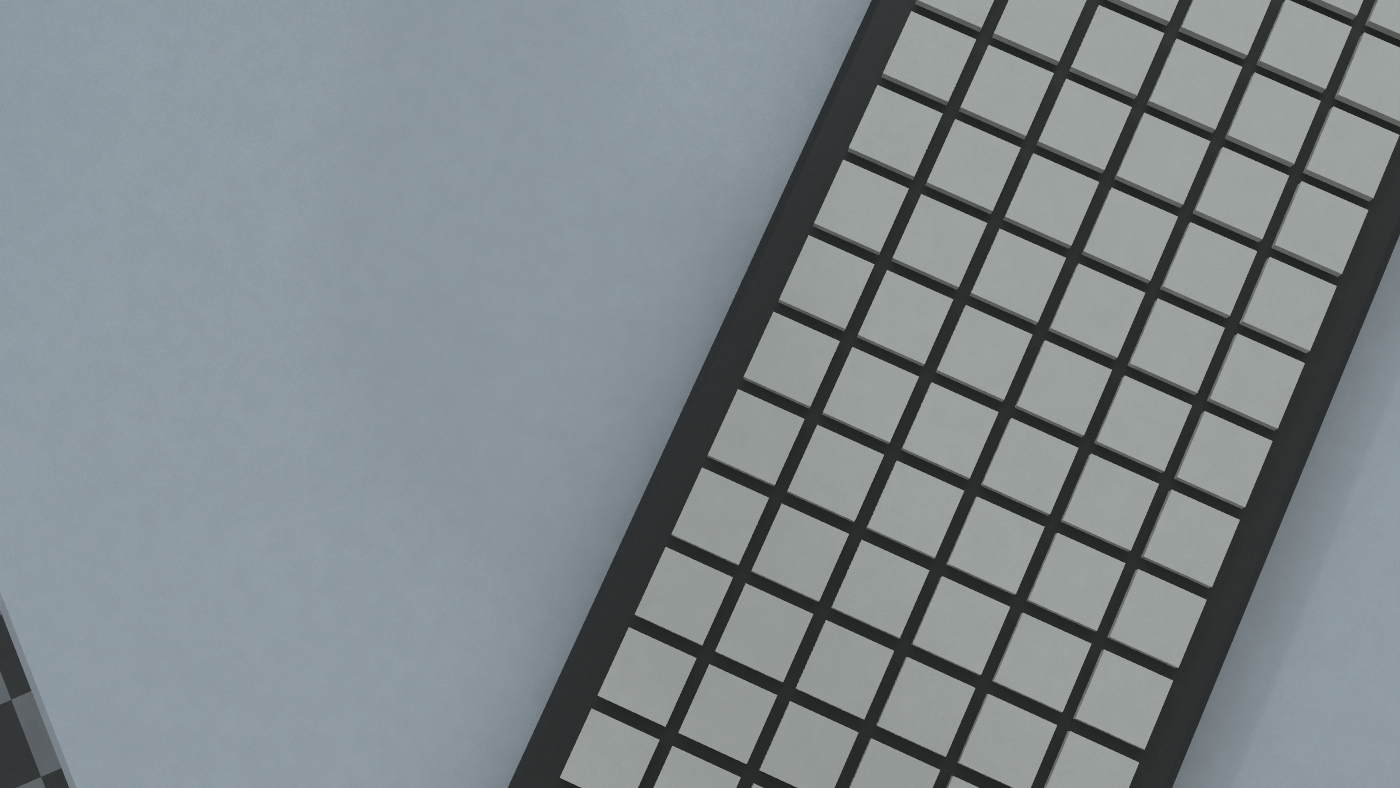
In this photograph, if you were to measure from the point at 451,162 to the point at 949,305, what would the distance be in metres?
0.119

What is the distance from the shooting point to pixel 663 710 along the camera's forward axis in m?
0.451

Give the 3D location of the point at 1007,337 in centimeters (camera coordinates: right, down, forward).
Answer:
(6.8, -1.2, 46.5)

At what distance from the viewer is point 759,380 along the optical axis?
46.3 centimetres

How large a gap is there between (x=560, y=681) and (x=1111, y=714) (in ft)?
0.388

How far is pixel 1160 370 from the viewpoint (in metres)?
0.464

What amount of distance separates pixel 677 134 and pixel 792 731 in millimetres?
140

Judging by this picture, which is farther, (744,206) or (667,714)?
(744,206)

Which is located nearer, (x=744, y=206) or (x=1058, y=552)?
(x=1058, y=552)

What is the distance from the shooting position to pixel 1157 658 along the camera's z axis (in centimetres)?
45.4

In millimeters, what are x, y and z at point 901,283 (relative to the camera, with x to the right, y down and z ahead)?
(45, -24, 467)

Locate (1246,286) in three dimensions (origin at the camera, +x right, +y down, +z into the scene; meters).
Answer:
(0.122, -0.024, 0.470)

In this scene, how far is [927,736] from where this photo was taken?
1.479 ft

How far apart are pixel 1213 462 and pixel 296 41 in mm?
230

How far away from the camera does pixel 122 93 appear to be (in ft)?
1.608

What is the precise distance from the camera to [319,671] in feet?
1.539

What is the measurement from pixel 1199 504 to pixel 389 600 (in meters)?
0.180

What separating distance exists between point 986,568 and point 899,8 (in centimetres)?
12.8

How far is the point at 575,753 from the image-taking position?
0.450 m

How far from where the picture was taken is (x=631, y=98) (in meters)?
0.491
